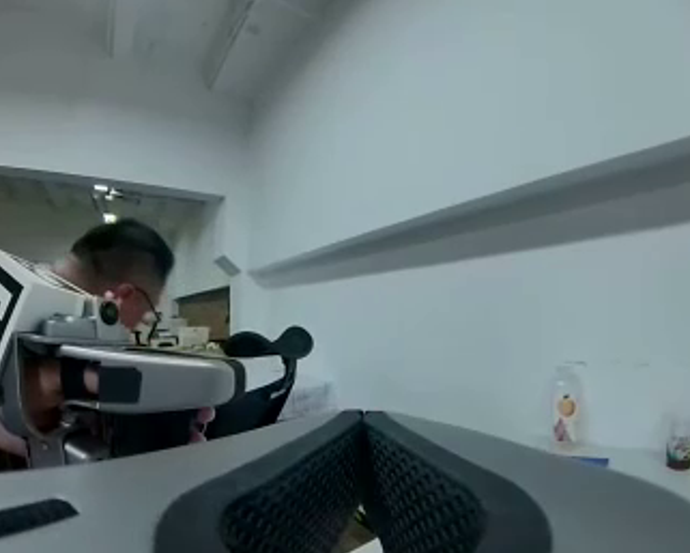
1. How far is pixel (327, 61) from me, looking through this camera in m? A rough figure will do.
1.7 meters
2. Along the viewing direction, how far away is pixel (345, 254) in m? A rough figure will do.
1.7 meters
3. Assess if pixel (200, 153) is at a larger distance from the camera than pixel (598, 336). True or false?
True
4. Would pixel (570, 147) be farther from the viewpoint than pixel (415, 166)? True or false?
False
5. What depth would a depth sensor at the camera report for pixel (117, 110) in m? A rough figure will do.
2.2 meters
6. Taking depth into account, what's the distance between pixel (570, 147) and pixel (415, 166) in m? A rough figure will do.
0.6 meters
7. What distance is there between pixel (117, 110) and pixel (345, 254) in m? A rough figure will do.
2.3 meters
